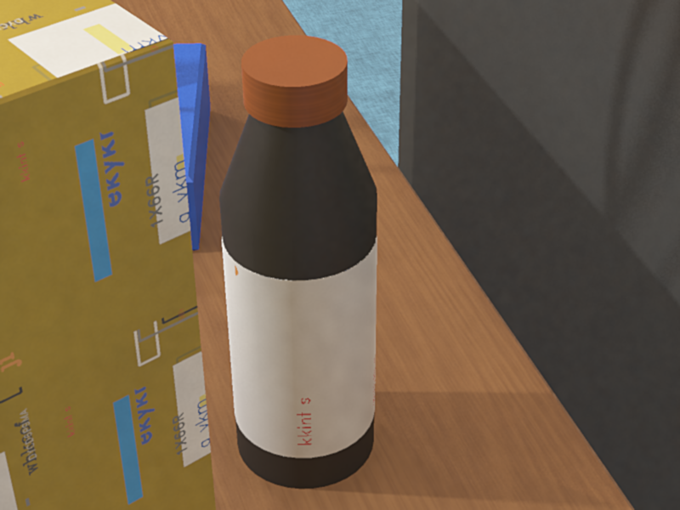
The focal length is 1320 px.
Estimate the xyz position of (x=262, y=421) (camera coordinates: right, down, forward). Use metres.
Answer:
(-0.025, 0.054, 0.431)

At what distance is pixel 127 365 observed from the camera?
29.5 cm

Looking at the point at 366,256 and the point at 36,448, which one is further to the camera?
the point at 366,256

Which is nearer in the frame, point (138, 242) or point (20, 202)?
point (20, 202)

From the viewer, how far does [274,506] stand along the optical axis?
17.28 inches

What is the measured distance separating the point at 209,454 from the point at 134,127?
100 mm

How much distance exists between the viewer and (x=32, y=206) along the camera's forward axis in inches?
10.13

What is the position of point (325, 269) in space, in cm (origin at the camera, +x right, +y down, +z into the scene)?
(-0.4, 0.4, 39.0)

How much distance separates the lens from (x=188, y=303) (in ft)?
0.979

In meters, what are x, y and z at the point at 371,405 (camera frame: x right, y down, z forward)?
(0.011, 0.051, 0.445)

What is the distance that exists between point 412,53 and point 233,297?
0.573 meters

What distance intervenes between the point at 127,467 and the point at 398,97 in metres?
1.953

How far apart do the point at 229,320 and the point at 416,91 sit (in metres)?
0.564

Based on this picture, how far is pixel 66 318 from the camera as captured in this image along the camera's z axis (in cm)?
27.7

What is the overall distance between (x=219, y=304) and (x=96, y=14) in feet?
0.866

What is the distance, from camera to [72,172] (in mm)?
260

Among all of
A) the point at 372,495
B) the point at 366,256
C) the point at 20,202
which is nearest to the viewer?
the point at 20,202

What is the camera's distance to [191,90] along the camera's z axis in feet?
1.912

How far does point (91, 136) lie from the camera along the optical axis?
25.8cm

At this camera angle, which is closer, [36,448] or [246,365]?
[36,448]

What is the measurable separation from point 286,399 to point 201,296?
117mm

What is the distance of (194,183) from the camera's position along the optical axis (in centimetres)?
53.4

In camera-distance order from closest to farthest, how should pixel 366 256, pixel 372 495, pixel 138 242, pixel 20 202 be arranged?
pixel 20 202 → pixel 138 242 → pixel 366 256 → pixel 372 495
